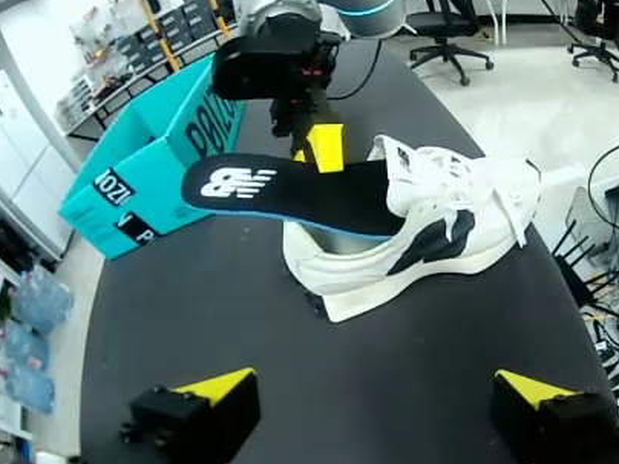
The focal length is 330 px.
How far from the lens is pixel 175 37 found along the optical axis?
2.269 m

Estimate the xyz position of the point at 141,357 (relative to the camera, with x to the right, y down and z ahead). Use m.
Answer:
(-0.243, 0.164, 0.384)

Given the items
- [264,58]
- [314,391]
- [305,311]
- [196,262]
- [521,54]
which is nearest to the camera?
[264,58]

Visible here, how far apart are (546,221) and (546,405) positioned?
137.2 cm

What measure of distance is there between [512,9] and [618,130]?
226.7 cm

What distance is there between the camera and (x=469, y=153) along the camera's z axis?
16.09 inches

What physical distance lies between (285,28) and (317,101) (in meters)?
0.095

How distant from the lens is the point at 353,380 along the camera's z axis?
0.278m

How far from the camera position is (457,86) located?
1.895 m

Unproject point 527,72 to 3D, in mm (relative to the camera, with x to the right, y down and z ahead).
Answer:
(1565, -1283, 1824)

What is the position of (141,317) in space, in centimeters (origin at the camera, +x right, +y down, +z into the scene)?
(-25.9, 11.9, 42.9)

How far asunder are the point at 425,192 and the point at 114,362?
48.0cm

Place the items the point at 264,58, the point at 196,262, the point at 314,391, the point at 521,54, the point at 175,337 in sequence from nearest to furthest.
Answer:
the point at 264,58
the point at 314,391
the point at 175,337
the point at 196,262
the point at 521,54

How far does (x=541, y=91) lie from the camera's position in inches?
64.44

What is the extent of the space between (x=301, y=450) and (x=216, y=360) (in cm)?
14.4

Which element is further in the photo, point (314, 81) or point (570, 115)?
point (570, 115)

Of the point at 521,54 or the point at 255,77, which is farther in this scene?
the point at 521,54

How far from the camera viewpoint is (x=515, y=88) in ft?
5.672

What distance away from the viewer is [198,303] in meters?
0.404

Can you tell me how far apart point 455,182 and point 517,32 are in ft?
11.640

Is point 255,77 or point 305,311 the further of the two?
point 305,311

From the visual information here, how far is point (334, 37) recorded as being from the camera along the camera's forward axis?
9.35 inches

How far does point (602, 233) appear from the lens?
688mm
